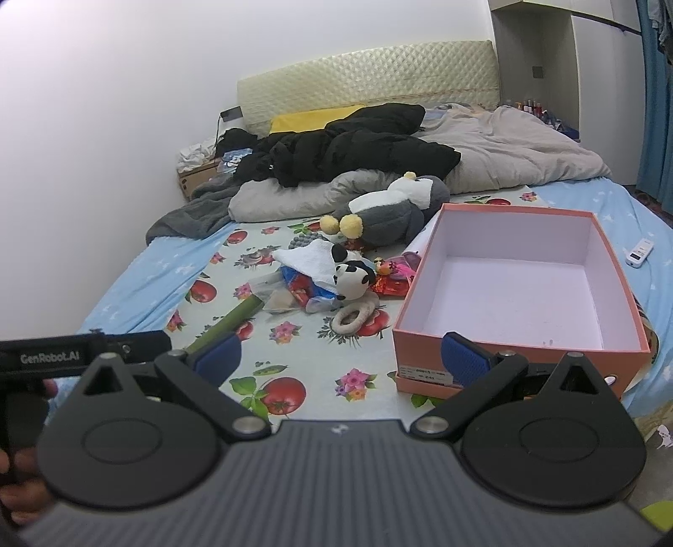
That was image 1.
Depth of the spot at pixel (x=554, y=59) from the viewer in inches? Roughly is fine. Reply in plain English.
The distance from the camera to the spot at pixel (x=554, y=59) is 56 inches.
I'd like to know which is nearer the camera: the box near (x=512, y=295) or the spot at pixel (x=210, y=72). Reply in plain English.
In this photo, of the box near (x=512, y=295) and the spot at pixel (x=210, y=72), the one closer to the camera is the box near (x=512, y=295).
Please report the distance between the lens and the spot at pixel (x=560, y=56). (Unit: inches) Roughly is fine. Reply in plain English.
Looking through the camera, the spot at pixel (x=560, y=56) is about 52 inches away.
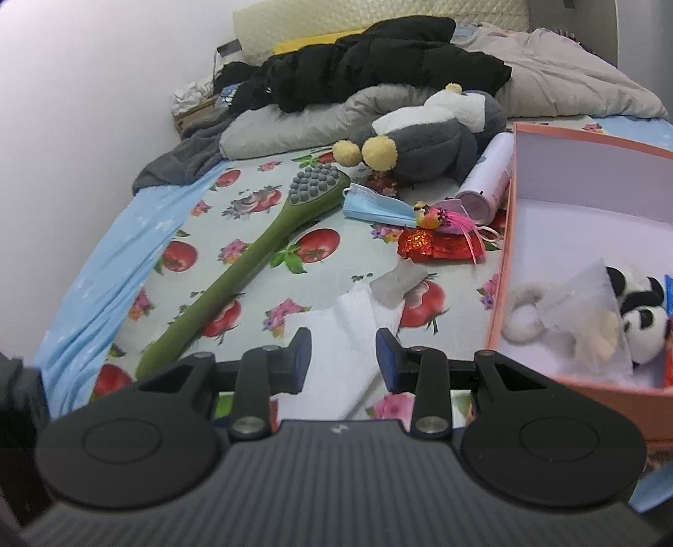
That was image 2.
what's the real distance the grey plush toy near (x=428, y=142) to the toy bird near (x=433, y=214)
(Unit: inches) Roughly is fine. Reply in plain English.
The actual distance between the grey plush toy near (x=428, y=142) and the toy bird near (x=433, y=214) is close to 4 inches.
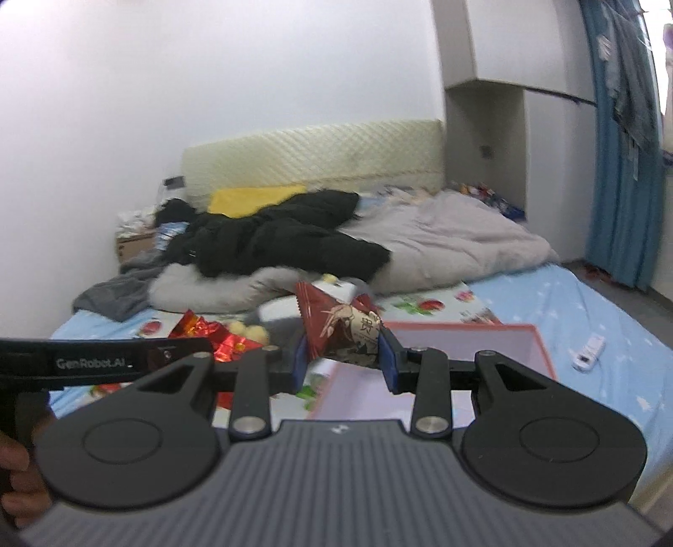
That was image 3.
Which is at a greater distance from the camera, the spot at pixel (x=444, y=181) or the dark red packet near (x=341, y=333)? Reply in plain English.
Between the dark red packet near (x=341, y=333) and the spot at pixel (x=444, y=181), the one that lies farther from the camera is the spot at pixel (x=444, y=181).
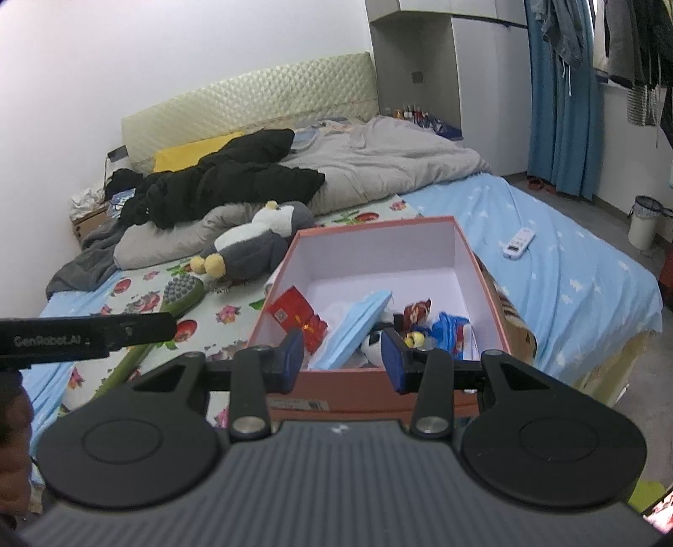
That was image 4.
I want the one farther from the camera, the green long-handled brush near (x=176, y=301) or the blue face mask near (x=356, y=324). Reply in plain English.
Out of the green long-handled brush near (x=176, y=301) and the blue face mask near (x=356, y=324), the one further from the camera is the green long-handled brush.
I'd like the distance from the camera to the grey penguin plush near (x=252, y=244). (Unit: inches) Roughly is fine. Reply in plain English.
Looking through the camera, the grey penguin plush near (x=252, y=244) is about 26 inches away.
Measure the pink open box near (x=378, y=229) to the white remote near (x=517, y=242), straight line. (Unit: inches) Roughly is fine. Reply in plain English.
The Euclidean distance from the pink open box near (x=378, y=229) to the white remote near (x=517, y=242) measures 13 inches.
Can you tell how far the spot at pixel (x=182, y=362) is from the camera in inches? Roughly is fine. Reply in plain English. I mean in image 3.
The estimated depth of the spot at pixel (x=182, y=362) from the camera is 3 inches.
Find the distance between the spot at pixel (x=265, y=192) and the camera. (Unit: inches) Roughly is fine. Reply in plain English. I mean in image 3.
The estimated depth of the spot at pixel (x=265, y=192) from the camera is 77 inches.
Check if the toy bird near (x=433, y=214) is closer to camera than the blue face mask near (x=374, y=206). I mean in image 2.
Yes
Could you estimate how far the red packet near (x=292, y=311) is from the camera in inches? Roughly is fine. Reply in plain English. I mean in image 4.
The red packet near (x=292, y=311) is at a depth of 18 inches.
